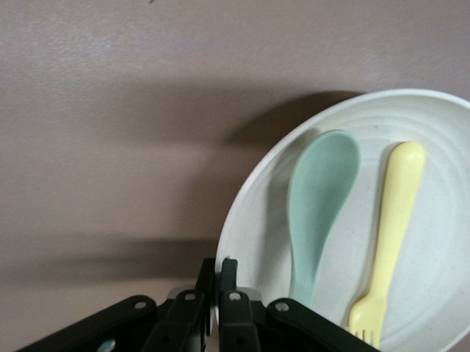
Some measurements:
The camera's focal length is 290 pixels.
A string stretched from the fork @ (405, 166) to the plate @ (428, 312) would measure 11.7 cm.
When the plate @ (428, 312) and the fork @ (405, 166) are compared by distance to the camera, the closer is the fork.
The actual length of the spoon @ (327, 166) is close to 8.1 cm.
